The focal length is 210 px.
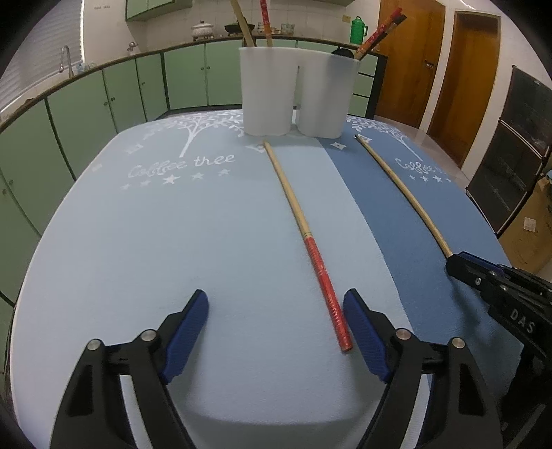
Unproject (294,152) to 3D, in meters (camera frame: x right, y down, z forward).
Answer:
(0.022, -0.096, 0.235)

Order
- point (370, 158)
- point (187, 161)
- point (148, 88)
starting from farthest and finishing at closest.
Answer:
point (148, 88)
point (370, 158)
point (187, 161)

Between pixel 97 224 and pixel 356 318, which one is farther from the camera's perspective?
pixel 97 224

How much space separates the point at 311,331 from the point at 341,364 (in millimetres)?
27

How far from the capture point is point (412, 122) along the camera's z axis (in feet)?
6.991

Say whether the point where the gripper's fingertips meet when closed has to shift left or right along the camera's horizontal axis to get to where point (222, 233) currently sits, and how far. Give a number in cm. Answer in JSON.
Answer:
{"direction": "left", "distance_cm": 4.0}

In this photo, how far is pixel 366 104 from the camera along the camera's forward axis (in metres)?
1.654

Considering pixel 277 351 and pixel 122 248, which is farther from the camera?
pixel 122 248

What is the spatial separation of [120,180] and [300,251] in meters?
0.222

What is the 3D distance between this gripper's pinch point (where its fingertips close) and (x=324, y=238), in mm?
55

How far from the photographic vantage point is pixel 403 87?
179.7cm

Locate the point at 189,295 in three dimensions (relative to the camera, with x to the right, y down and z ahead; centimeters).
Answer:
(-5.4, 3.8, 12.1)

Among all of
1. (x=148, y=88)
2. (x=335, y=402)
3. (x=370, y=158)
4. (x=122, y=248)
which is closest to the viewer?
(x=335, y=402)

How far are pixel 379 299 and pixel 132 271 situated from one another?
0.175 metres

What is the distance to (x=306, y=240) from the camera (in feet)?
0.493

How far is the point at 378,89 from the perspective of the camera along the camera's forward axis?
58.66 inches

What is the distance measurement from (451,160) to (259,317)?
2614 mm

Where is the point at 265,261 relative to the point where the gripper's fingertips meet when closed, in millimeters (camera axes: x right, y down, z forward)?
(-7, -17, 11)

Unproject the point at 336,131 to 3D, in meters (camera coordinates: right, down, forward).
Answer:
(0.087, -0.147, 0.268)

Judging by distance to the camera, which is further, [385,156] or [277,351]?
[385,156]

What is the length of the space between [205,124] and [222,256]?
0.837 ft

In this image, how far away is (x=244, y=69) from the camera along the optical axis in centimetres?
19.5

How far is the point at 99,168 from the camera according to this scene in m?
0.218

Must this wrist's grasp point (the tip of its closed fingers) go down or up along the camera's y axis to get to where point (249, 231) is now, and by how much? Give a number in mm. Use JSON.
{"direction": "up", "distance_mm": 37}

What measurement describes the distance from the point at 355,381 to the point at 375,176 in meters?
0.207

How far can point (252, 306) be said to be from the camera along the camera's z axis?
0.396ft

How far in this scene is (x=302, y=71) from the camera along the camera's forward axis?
199mm
